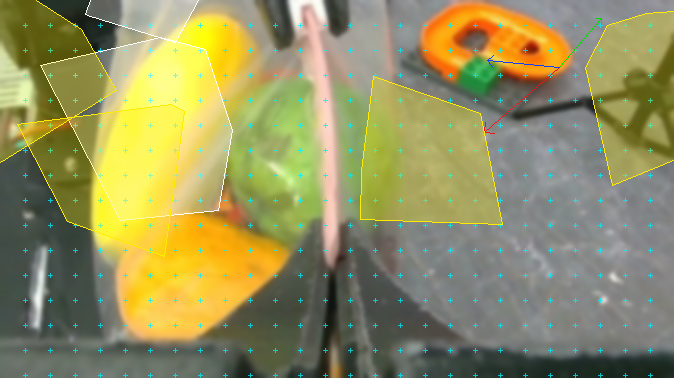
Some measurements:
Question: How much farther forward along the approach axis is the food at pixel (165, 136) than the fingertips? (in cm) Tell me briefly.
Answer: Still 7 centimeters.

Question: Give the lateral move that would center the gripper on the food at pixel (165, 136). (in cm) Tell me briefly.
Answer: Close to 6 centimeters to the left.

